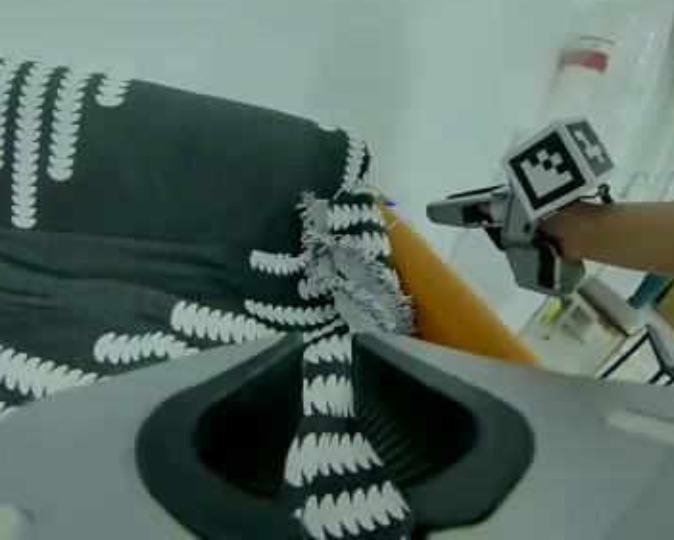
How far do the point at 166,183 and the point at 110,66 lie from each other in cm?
22.7

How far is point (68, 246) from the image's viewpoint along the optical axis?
355 mm

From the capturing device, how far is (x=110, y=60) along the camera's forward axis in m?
0.310

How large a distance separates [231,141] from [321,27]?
0.890 feet

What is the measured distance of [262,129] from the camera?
1.480ft

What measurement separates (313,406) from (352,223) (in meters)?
0.291

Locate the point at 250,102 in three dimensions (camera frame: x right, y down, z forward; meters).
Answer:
(-0.159, -0.300, 0.455)

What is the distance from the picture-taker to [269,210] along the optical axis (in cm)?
51.0

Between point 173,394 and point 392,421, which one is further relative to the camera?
point 392,421

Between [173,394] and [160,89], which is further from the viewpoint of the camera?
[160,89]

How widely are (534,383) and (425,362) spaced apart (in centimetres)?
3.2

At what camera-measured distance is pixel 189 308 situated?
1.261ft

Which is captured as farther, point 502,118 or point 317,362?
point 502,118

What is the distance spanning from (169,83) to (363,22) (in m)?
0.383

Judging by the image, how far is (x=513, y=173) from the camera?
0.231m

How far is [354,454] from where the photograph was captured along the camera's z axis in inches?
10.91

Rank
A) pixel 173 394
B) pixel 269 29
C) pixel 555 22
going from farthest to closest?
pixel 555 22 → pixel 269 29 → pixel 173 394

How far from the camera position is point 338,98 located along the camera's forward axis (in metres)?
0.515

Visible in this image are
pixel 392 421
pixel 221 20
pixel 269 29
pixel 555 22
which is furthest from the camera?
pixel 555 22

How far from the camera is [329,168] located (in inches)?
20.86

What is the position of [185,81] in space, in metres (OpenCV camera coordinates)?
(-0.262, -0.309, 0.385)

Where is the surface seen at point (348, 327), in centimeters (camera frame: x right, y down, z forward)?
(1.6, 8.2, 41.9)

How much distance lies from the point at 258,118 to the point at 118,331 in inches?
15.70
